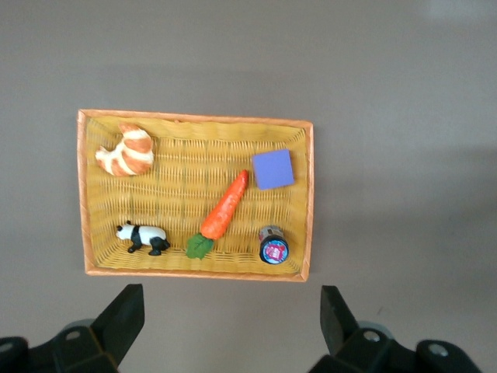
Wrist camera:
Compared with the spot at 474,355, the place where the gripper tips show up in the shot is higher.
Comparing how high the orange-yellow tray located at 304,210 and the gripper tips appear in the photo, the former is higher.
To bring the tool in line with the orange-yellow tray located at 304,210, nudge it right.
